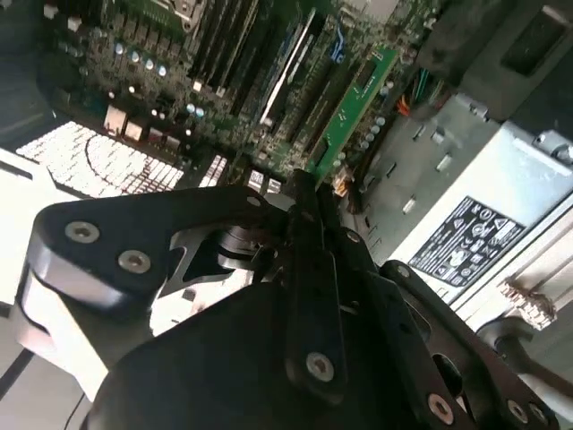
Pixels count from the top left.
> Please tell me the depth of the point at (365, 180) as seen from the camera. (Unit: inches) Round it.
13 inches
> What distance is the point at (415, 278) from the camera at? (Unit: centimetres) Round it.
12 centimetres
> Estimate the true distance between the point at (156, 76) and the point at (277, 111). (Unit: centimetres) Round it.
14 centimetres
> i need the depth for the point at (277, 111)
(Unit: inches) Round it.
11 inches
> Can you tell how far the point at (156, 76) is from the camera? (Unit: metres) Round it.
0.34 metres
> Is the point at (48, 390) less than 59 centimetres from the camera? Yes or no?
no
